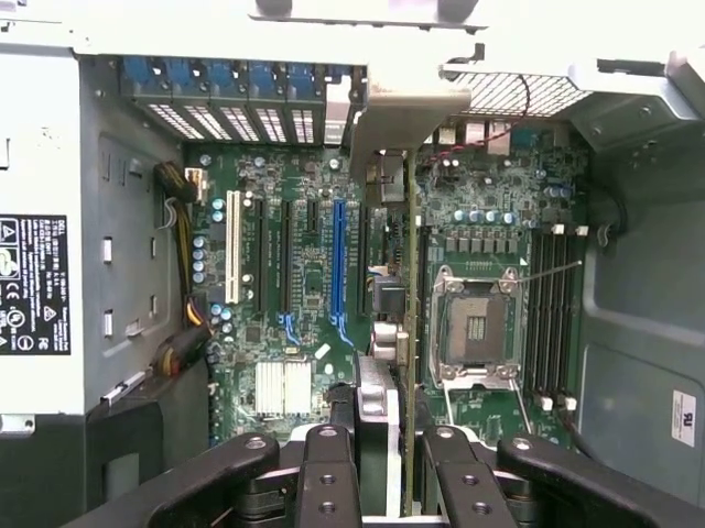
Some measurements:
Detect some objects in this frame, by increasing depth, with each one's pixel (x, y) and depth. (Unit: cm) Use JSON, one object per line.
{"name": "black cable bundle", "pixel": [184, 348], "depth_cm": 27.9}
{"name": "black cable bundle", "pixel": [611, 191], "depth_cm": 33.3}
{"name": "green motherboard", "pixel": [286, 248], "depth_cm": 34.2}
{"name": "black cable bundle", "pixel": [578, 441], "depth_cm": 35.5}

